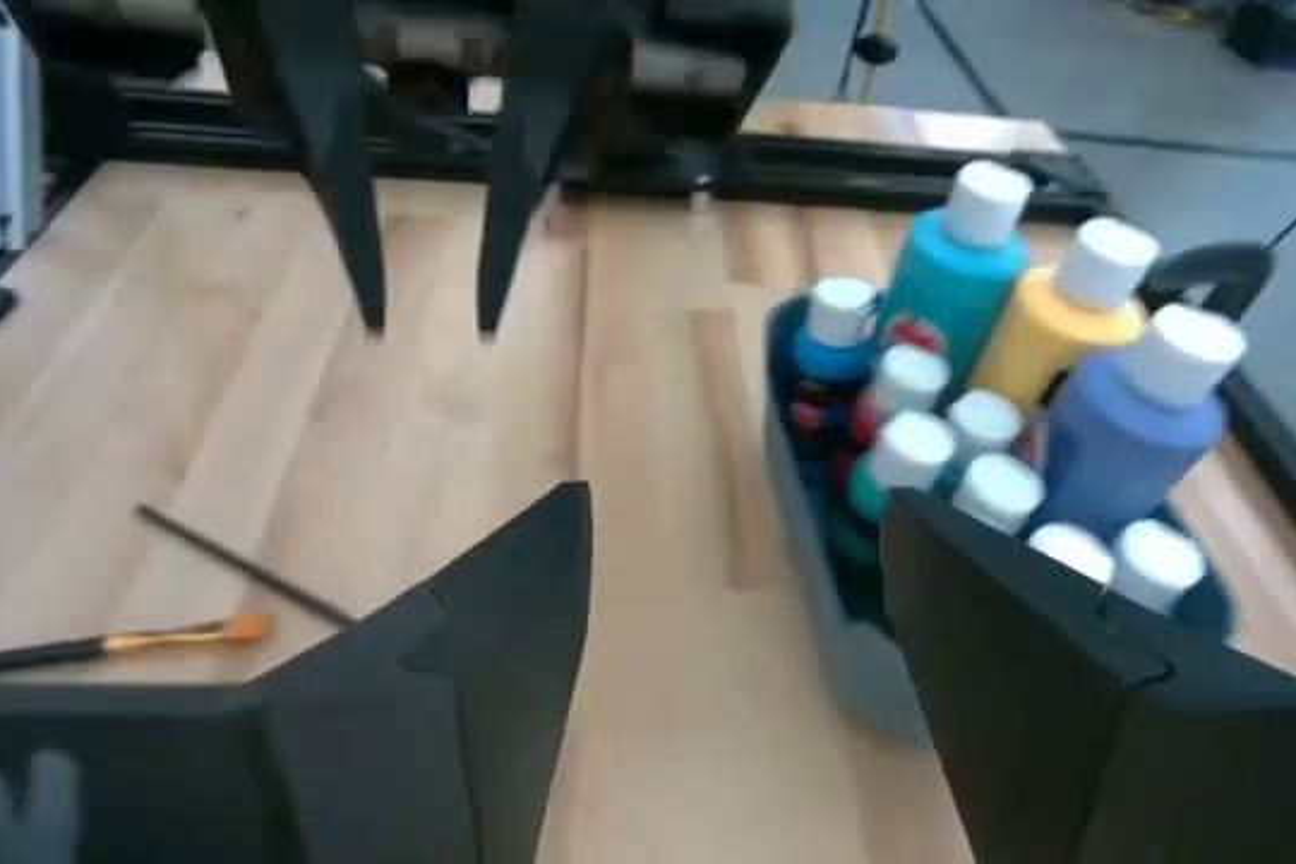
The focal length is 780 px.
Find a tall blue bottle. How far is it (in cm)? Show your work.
Pixel: (1134, 416)
Edge pixels: (1040, 520), (1224, 320)
Apparent span = √((1224 - 1040)² + (520 - 320)²) = 272 px
True span ≈ 8.9 cm
Distance from the camera = focal length × true span / apparent span = 780 × 8.9 / 272 = 25.5 cm
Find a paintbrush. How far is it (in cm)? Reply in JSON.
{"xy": [238, 632], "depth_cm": 31.2}
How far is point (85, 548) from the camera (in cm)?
33.3
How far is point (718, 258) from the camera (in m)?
0.530
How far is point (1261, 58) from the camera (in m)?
3.418
